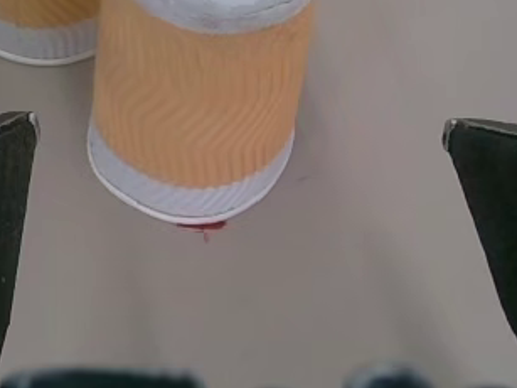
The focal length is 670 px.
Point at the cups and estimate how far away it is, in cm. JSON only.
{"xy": [199, 73], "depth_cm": 17.4}
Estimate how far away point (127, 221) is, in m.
0.21
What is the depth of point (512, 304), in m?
0.09
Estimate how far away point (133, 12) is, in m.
0.17
